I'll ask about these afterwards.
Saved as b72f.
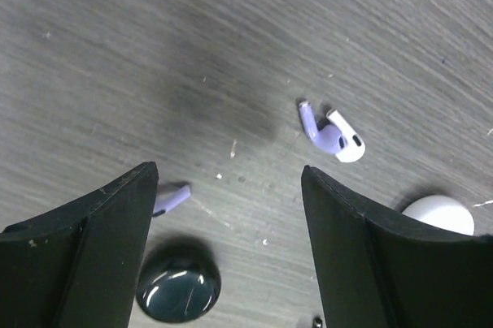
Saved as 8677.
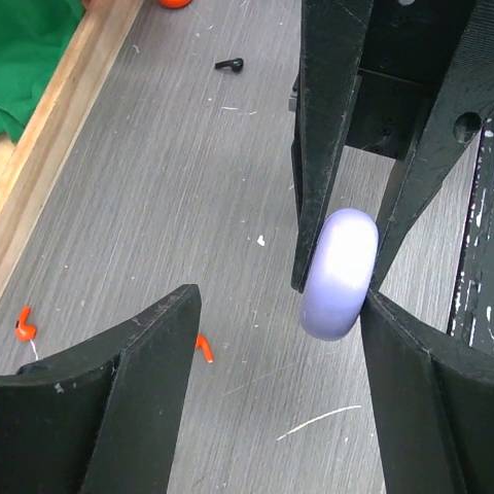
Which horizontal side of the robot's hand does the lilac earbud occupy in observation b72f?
right
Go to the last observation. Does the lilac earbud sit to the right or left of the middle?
right
